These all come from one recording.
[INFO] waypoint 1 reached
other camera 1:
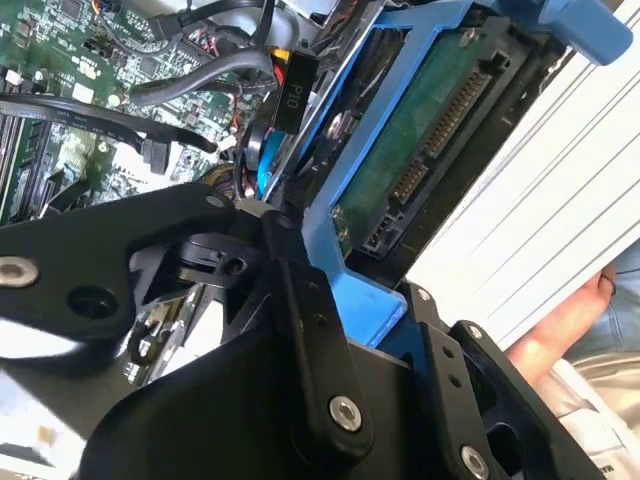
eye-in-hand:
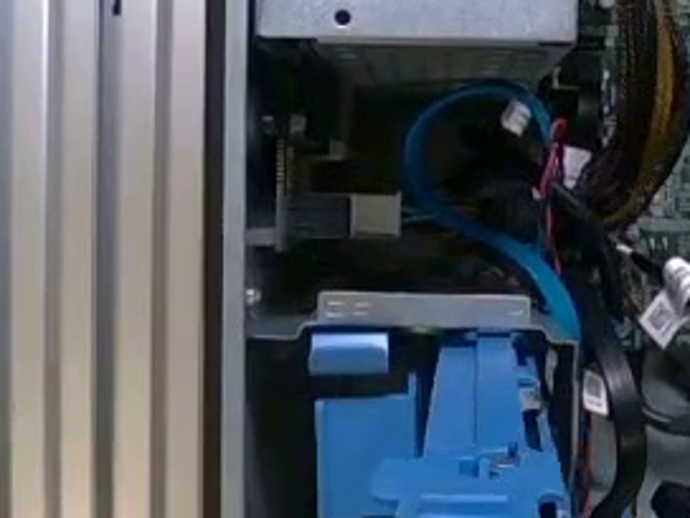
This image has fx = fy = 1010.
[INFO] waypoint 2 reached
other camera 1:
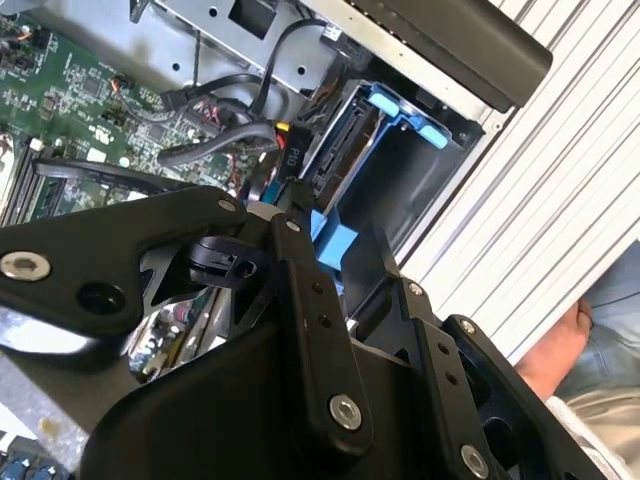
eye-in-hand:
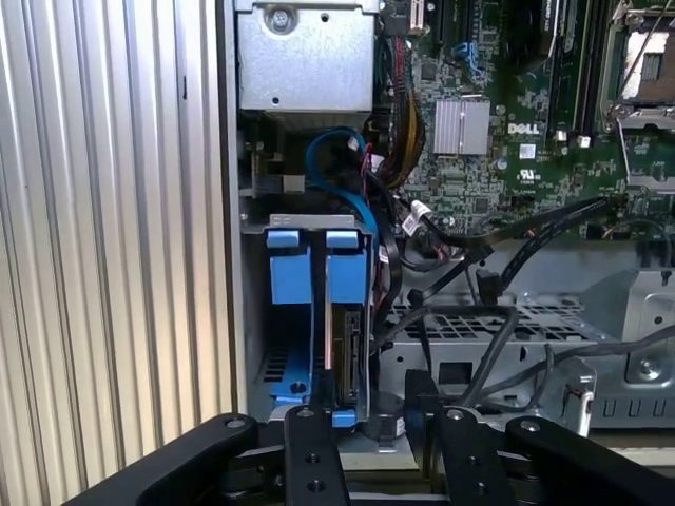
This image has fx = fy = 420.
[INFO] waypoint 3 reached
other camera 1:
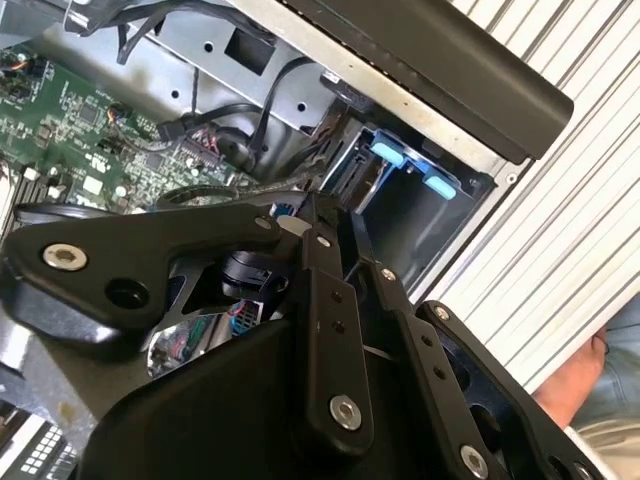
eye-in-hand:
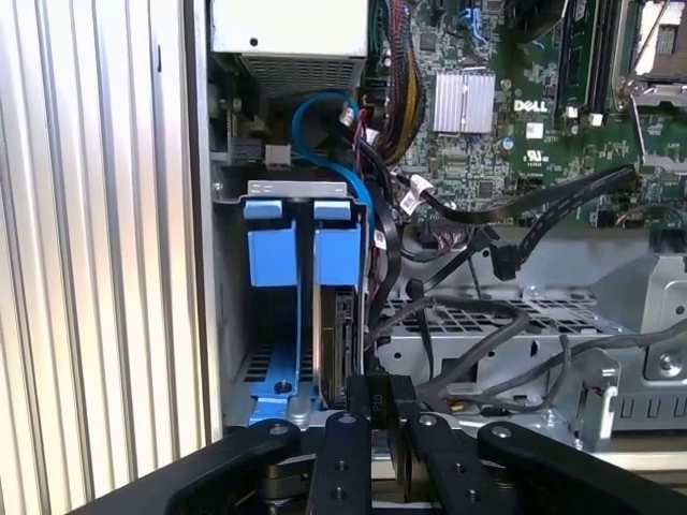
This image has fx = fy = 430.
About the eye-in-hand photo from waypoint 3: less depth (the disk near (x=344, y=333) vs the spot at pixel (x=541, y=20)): the disk near (x=344, y=333)
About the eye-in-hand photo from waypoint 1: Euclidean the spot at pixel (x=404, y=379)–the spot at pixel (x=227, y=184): 2.2 inches
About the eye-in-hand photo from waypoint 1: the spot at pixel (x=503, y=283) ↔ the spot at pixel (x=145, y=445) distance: 6.8 inches
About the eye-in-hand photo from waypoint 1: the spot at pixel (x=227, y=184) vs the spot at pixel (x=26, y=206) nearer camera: the spot at pixel (x=227, y=184)
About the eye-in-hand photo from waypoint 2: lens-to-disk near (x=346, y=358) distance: 9.4 inches
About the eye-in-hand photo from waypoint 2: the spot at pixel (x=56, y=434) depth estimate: 15.8 inches
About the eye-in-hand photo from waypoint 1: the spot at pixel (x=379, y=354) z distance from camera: 8.1 inches
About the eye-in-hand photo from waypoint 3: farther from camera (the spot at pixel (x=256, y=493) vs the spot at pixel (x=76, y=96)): the spot at pixel (x=76, y=96)
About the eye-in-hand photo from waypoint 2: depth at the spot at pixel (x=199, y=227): 14.5 inches
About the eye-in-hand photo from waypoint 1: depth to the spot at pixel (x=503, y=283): 10.1 inches
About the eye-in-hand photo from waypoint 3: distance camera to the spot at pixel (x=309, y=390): 9.4 inches
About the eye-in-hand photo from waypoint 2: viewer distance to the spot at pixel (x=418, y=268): 14.2 inches
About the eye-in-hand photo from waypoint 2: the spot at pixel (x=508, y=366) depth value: 11.7 inches
